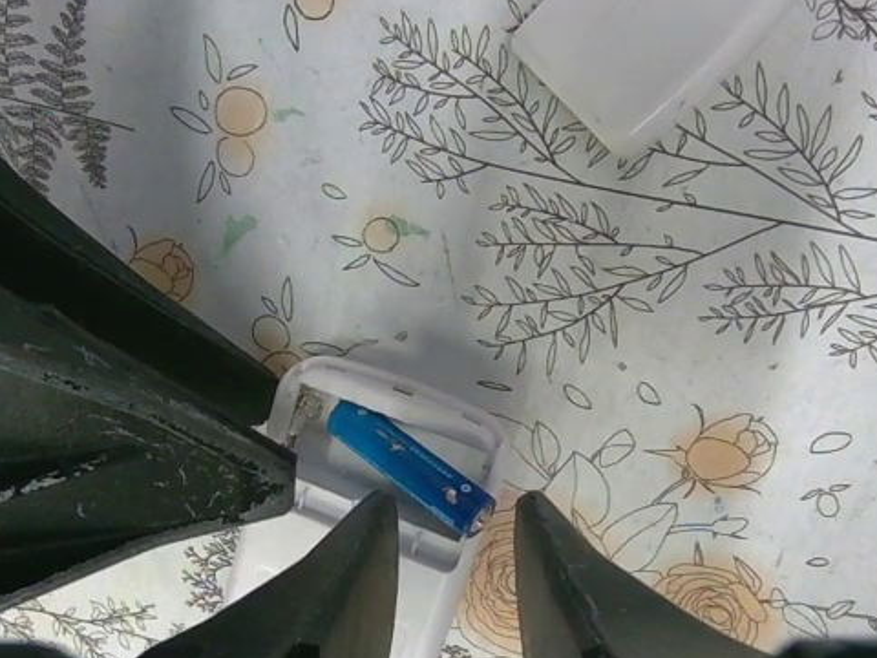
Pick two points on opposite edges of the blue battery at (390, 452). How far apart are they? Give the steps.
Real span: about 4.2 cm
Opposite edges: (332, 409), (484, 521)
Span in the image = sqrt((484 - 332)^2 + (521 - 409)^2) = 189 px
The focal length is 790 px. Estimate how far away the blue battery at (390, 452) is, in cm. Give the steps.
Depth = focal length * real span / span in the image = 790 * 4.2 / 189 = 17.6 cm
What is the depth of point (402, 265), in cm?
17.9
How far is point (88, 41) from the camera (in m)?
0.183
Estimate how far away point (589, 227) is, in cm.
16.9
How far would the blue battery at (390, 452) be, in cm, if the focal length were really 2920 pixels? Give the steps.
Depth = focal length * real span / span in the image = 2920 * 4.2 / 189 = 64.9 cm
